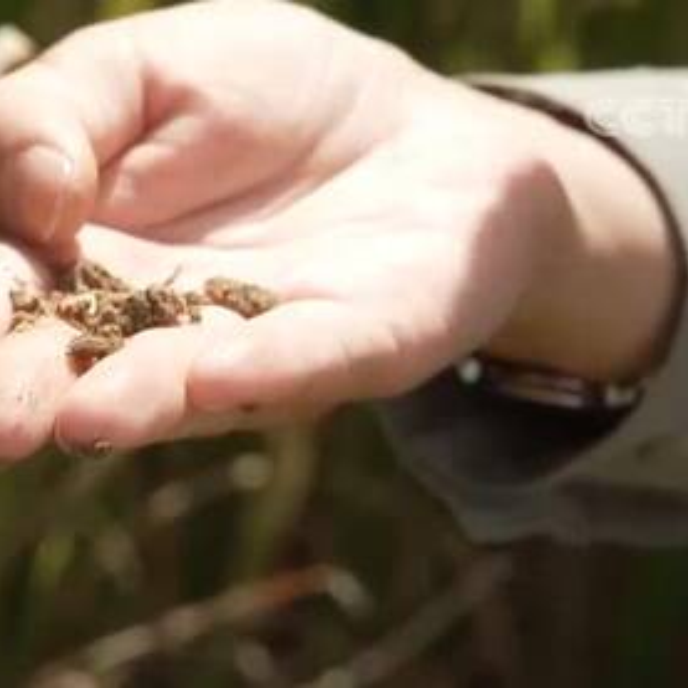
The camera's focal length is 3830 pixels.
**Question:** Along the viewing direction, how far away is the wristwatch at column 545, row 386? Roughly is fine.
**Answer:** around 87 cm

